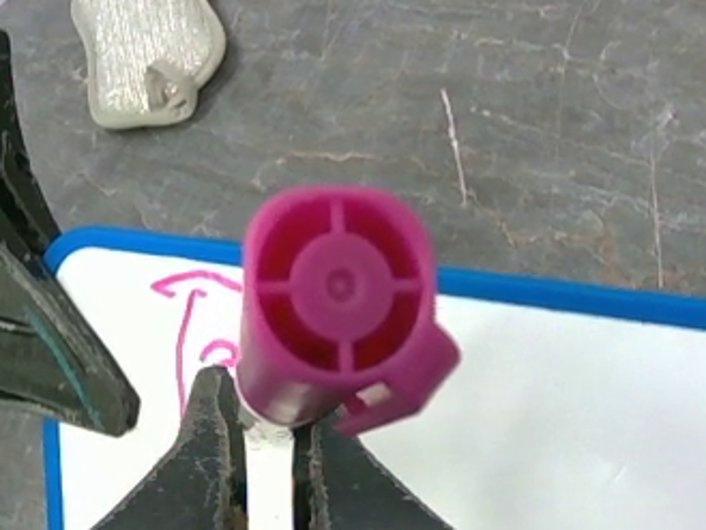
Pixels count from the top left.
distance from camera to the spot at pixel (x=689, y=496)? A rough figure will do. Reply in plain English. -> The depth is 6 inches.
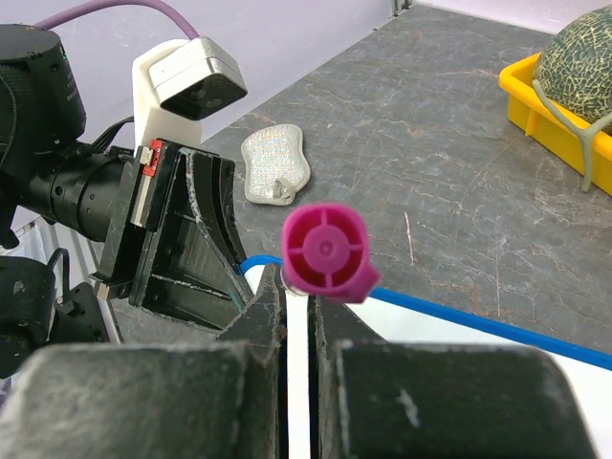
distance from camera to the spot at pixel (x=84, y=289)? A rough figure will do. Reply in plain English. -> The depth is 18 inches.
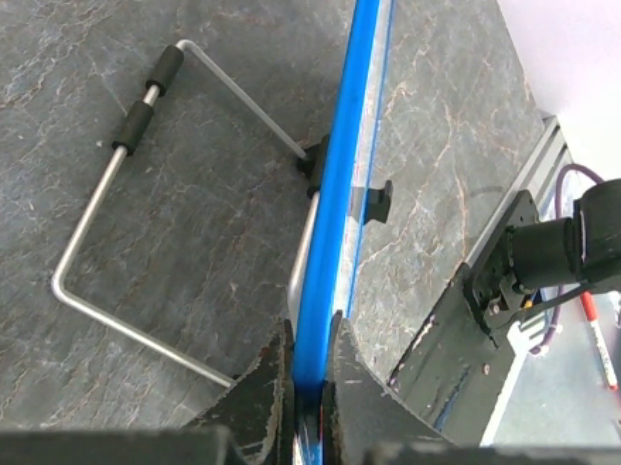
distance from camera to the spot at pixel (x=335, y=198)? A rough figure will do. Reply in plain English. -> The depth is 4 inches.
